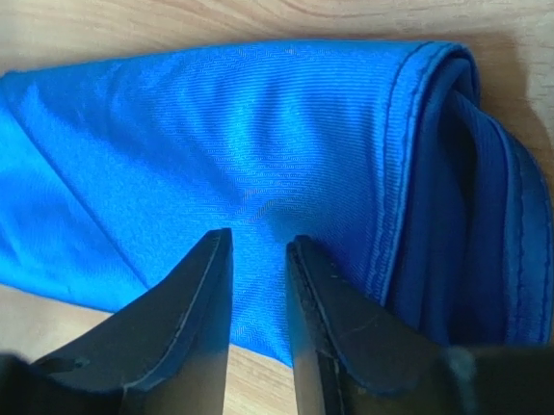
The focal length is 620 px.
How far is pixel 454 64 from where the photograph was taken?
0.369 feet

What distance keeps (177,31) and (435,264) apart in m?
0.098

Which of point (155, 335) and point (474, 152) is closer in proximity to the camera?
point (155, 335)

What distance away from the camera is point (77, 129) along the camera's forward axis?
0.636ft

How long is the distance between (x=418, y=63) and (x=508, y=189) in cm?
2.8

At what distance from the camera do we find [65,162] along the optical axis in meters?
0.200

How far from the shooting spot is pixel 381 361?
77 mm

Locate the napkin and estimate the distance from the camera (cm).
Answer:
[222,166], 15.8 cm

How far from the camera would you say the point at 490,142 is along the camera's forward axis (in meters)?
0.113

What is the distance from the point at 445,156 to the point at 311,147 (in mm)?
31

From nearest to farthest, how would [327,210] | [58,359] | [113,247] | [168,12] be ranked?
[58,359]
[327,210]
[168,12]
[113,247]

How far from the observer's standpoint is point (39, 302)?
285 millimetres

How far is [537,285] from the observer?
0.374ft

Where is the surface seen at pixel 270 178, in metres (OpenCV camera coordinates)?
(-0.002, -0.007, 0.148)

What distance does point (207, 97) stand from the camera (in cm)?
15.7

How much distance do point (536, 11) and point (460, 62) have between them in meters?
0.015

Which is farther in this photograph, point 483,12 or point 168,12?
point 168,12

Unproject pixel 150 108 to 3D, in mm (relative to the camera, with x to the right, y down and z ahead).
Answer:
(-35, -28, 173)
